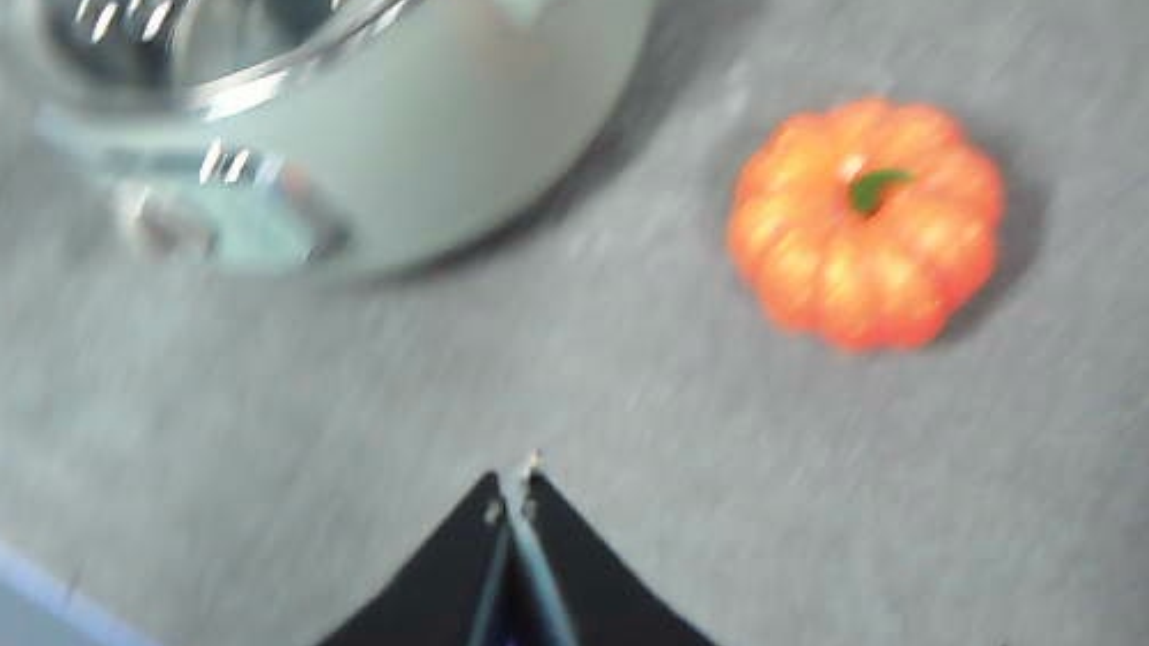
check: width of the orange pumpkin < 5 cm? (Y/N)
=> N.
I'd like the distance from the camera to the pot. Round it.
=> Close to 50 cm.
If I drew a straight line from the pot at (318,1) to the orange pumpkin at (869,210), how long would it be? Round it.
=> Roughly 29 cm.
